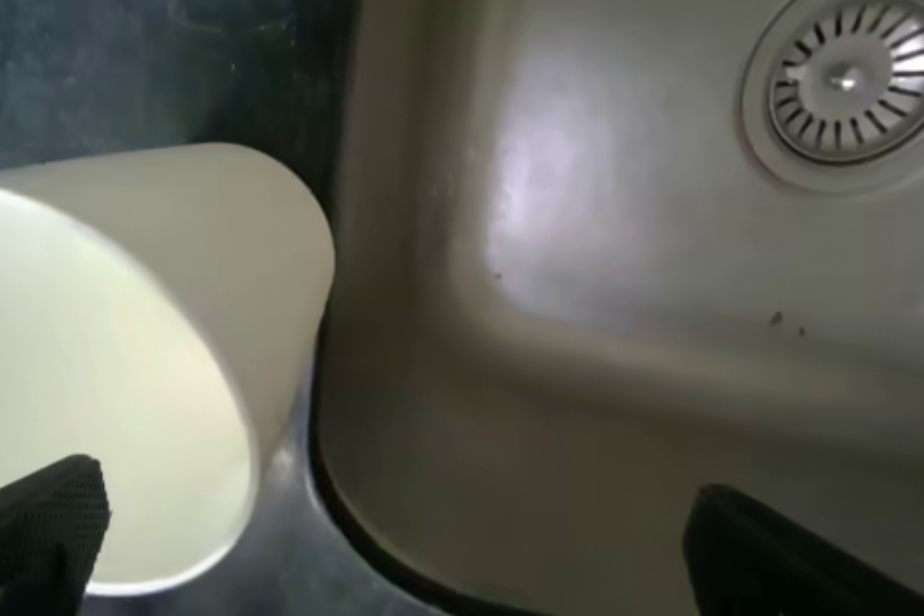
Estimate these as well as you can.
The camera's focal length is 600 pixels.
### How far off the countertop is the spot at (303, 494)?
It's 0.0in up.

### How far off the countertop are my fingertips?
The tips are 2.9in up.

